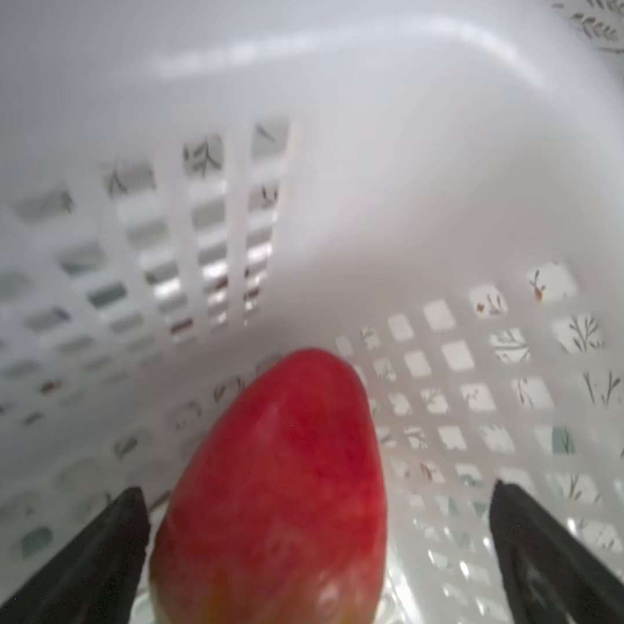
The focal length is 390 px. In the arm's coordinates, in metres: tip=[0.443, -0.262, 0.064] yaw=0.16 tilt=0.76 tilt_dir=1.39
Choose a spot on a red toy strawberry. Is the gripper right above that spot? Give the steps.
Red toy strawberry: pixel (275, 497)
Going straight down, the gripper lands at: (316, 510)
Gap right in the picture ≈ -0.011 m
Gap up in the picture ≈ 0.005 m
Picture right, in the arm's axes = (cos(yaw), sin(yaw)) = (cos(0.16), sin(0.16)) = (0.987, 0.159)
Picture up, in the arm's axes = (-sin(yaw), cos(yaw)) = (-0.159, 0.987)
Move = gap right × picture right + gap up × picture up = -0.011 × (0.987, 0.159) + 0.005 × (-0.159, 0.987) = (-0.012, 0.003) m
Target = tip + move = (0.443, -0.262) + (-0.012, 0.003) = (0.431, -0.259) m
Length of the move = √((-0.012)² + 0.003²) = 0.012 m
Lined up (within 0.02 m)? 0.012 < 0.02, so yes
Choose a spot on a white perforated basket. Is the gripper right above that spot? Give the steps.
White perforated basket: pixel (305, 88)
Going straight down, the gripper lands at: (316, 510)
Gap right in the picture ≈ -0.019 m
Gap up in the picture ≈ 0.065 m
Picture right, in the arm's axes = (cos(yaw), sin(yaw)) = (cos(0.16), sin(0.16)) = (0.987, 0.159)
Picture up, in the arm's axes = (-sin(yaw), cos(yaw)) = (-0.159, 0.987)
Move = gap right × picture right + gap up × picture up = -0.019 × (0.987, 0.159) + 0.065 × (-0.159, 0.987) = (-0.029, 0.061) m
Target = tip + move = (0.443, -0.262) + (-0.029, 0.061) = (0.414, -0.201) m
Length of the move = √((-0.029)² + 0.061²) = 0.068 m
Lined up (within 0.02 m)? 0.068 ≥ 0.02, so no
